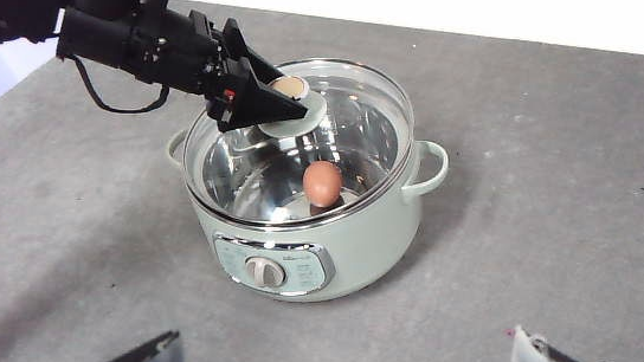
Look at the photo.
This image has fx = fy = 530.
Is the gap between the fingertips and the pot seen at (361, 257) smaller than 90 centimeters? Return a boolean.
True
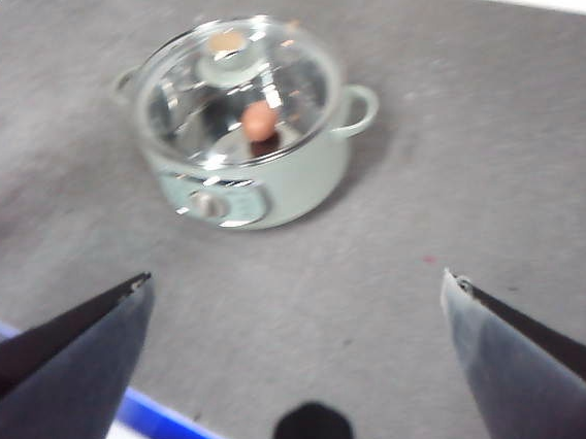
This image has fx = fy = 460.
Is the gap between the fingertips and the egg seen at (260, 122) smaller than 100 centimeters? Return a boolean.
True
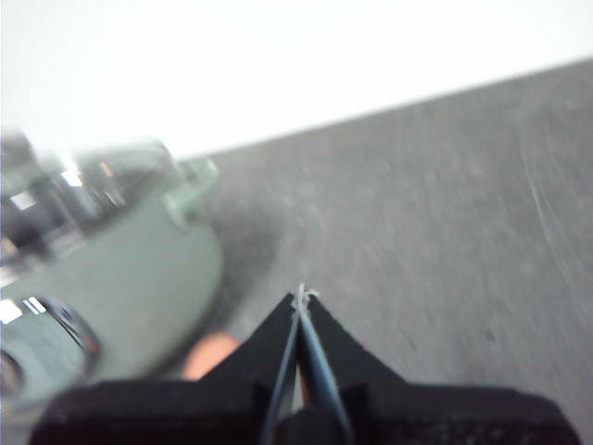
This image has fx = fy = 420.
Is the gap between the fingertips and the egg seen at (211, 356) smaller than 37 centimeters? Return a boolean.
True
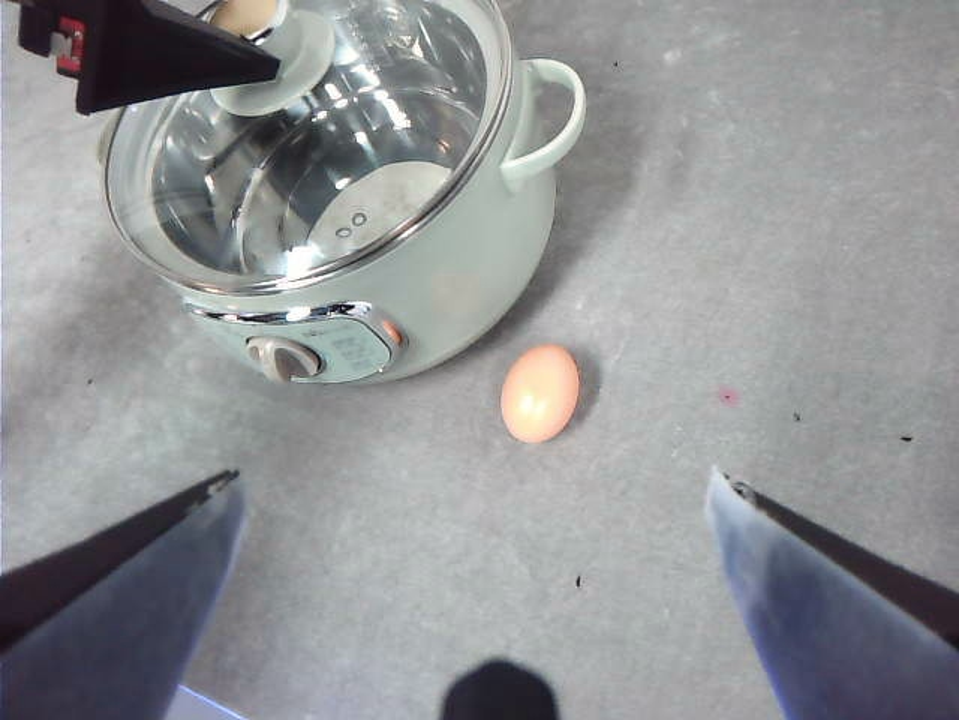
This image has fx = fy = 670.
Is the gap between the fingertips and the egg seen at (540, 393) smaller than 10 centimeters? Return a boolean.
False
